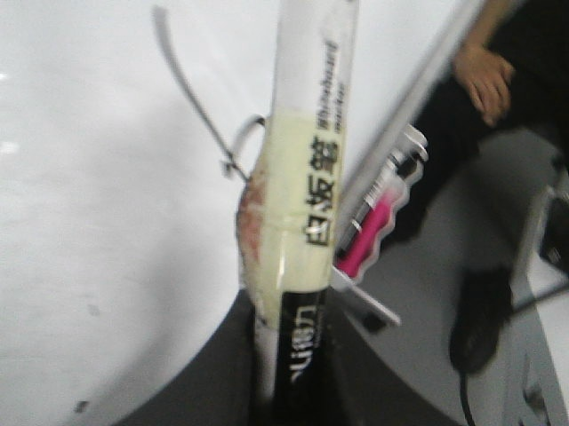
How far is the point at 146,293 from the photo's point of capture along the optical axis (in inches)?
5.57

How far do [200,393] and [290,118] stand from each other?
0.051m

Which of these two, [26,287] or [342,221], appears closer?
[26,287]

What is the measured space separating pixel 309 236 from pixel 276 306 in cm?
1.5

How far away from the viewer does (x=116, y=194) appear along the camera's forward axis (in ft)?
0.440

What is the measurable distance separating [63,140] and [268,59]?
3.54 inches

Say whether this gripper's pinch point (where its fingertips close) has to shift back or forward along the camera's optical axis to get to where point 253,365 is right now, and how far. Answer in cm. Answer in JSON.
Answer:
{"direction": "back", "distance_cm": 3.2}

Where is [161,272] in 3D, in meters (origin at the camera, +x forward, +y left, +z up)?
(0.146, 0.041, -0.026)

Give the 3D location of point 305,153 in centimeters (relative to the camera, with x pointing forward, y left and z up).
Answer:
(8.5, -0.4, 0.8)

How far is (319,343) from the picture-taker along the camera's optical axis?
0.086 metres

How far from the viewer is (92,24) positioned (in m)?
0.123

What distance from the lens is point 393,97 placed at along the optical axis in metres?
0.282

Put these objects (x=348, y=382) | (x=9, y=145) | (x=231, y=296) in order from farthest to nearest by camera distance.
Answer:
(x=231, y=296), (x=9, y=145), (x=348, y=382)

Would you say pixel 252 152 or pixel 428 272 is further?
pixel 428 272

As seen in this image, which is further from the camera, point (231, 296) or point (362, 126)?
point (362, 126)

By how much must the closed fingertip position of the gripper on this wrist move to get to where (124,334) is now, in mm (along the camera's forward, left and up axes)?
(20, 49, -10)

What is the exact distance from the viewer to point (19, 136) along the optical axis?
0.112 metres

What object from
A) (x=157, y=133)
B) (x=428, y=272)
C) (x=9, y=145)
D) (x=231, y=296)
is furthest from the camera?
(x=428, y=272)

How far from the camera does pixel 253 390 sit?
0.084 meters

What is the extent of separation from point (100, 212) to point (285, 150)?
72mm

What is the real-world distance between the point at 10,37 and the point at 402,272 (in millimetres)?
1248

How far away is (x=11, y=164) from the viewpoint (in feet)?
0.365

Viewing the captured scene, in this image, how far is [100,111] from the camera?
0.127 meters

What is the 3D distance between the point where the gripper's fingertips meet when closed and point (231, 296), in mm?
58

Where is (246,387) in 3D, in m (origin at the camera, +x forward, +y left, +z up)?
(0.071, 0.006, -0.031)

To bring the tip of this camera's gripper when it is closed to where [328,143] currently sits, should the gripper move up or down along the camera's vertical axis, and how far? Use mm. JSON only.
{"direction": "up", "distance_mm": 43}
